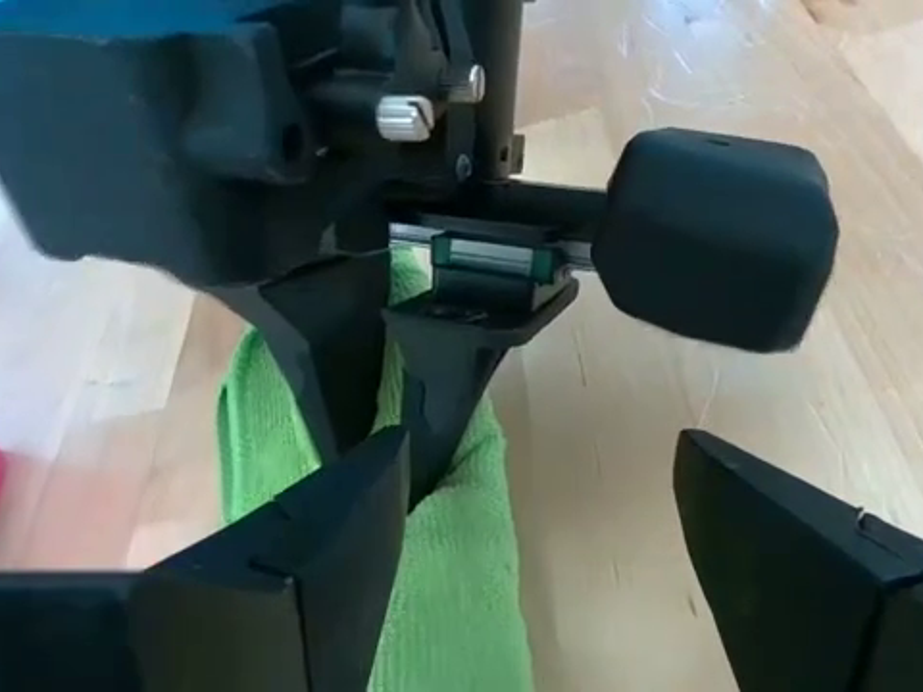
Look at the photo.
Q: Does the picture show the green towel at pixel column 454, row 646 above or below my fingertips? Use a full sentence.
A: The green towel at pixel column 454, row 646 appears below the fingertips in the picture.
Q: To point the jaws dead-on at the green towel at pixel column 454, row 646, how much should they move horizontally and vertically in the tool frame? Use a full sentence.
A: Move the gripper 18 millimetres to the left and 66 millimetres down.
